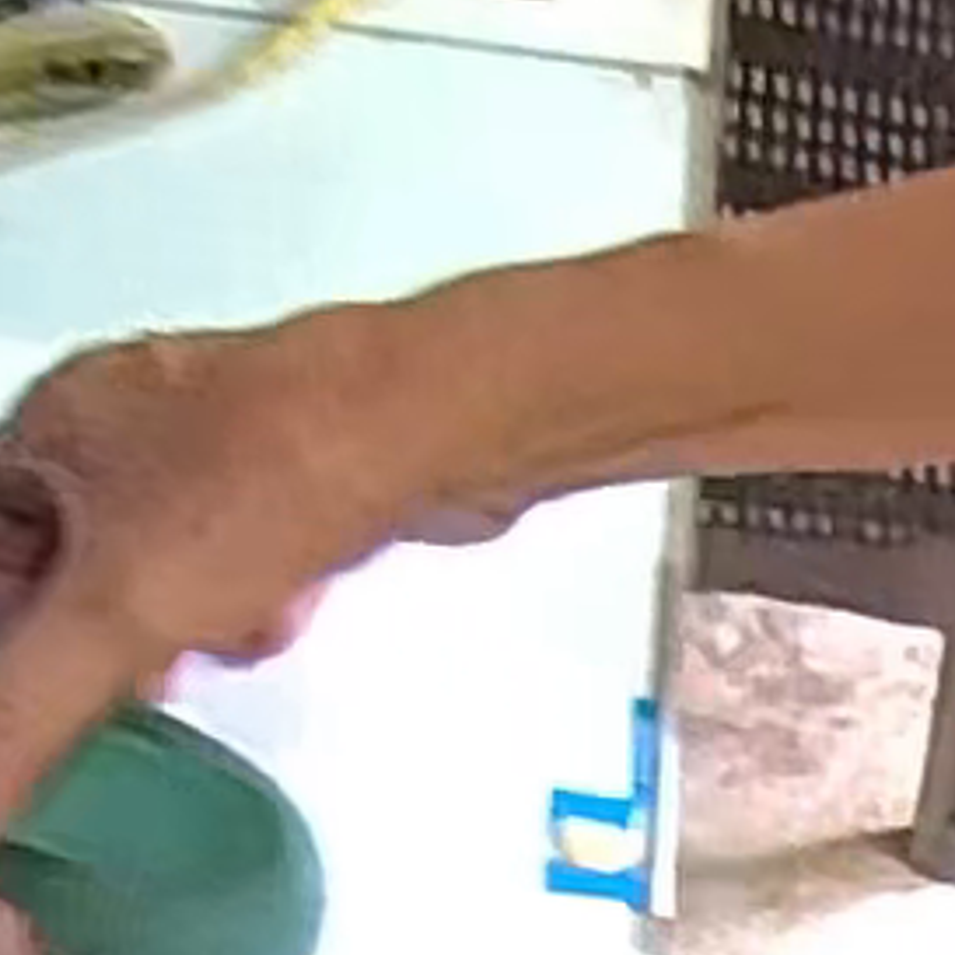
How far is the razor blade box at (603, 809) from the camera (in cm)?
50.9
